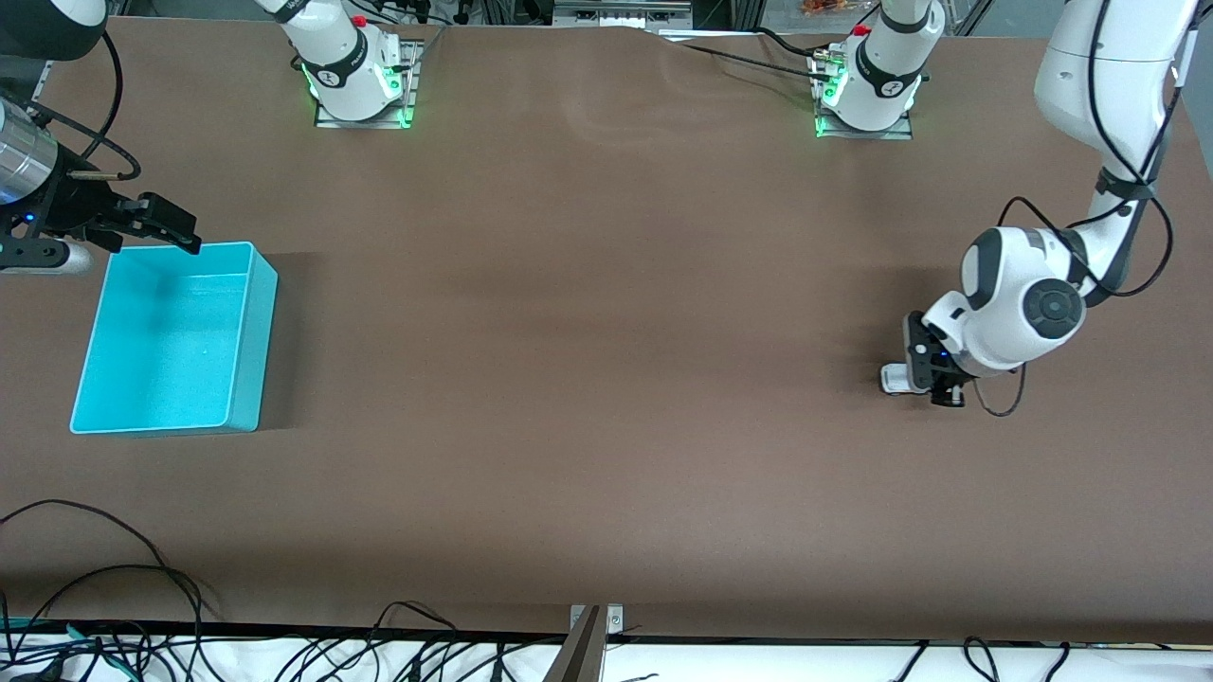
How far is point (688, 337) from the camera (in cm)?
110.5
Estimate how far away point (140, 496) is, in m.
1.019
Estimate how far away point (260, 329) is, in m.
1.086
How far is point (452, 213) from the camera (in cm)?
118.5
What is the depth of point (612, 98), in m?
1.255
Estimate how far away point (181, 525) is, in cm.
100.7
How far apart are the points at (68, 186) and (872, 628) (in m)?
1.143
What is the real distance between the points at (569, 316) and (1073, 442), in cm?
88.9
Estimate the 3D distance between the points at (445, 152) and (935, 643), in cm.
121.0
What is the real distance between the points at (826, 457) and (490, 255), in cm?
69.8
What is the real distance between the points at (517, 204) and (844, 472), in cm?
76.3
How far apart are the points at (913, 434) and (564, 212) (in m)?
0.738
